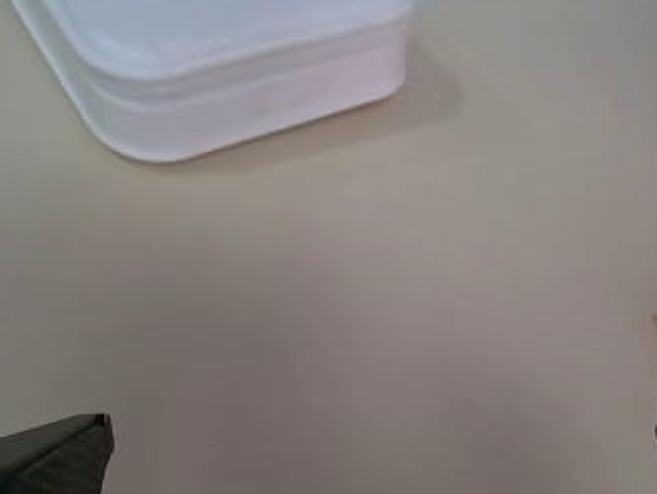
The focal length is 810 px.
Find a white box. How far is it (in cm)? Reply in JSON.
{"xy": [197, 17], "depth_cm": 17.0}
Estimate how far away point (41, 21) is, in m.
0.178
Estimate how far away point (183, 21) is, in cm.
16.8
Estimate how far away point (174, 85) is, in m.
0.164
